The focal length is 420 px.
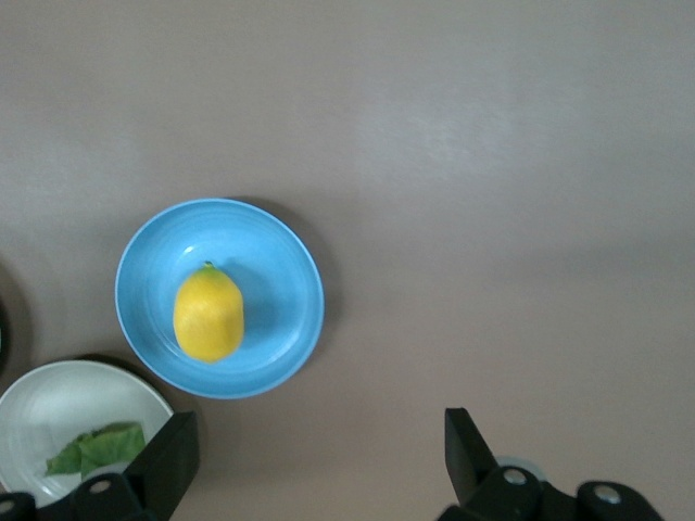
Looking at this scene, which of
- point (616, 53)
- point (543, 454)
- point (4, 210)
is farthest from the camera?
point (543, 454)

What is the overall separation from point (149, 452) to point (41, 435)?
43.1 cm

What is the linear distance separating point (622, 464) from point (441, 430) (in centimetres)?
20.8

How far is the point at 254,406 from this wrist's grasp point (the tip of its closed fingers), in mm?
311

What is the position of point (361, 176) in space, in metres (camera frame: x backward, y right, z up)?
(-0.398, 0.010, 0.081)

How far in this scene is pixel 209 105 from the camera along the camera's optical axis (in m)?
0.385

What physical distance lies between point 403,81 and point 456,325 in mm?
241

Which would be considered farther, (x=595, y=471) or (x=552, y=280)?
(x=595, y=471)

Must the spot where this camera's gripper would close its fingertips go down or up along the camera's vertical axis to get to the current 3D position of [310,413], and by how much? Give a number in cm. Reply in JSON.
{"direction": "down", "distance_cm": 10.1}

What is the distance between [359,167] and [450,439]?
11.67 inches

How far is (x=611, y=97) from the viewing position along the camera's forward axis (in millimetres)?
385

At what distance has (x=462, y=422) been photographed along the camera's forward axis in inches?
5.34

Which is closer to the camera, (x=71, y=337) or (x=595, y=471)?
(x=71, y=337)

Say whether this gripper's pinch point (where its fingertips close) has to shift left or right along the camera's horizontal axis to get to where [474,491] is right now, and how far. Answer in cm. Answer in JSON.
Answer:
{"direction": "right", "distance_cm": 4.3}

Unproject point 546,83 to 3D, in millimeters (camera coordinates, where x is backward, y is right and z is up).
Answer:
(-382, 180, 165)

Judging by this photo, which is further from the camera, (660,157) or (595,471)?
(595,471)

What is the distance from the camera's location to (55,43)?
0.375 meters

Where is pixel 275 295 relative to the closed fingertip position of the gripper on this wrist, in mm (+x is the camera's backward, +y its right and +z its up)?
(-250, -63, 27)

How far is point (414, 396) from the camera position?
444mm

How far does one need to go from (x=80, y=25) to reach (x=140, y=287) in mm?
240

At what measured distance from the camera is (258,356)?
42.2cm

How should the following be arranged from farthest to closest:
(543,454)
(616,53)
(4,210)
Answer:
(543,454) > (4,210) > (616,53)

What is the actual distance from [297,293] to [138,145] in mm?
204

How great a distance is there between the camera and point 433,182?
1.312ft

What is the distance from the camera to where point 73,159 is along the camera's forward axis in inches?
15.54

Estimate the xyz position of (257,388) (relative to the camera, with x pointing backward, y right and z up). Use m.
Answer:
(-0.412, -0.090, -0.124)

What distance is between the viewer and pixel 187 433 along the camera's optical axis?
0.140m
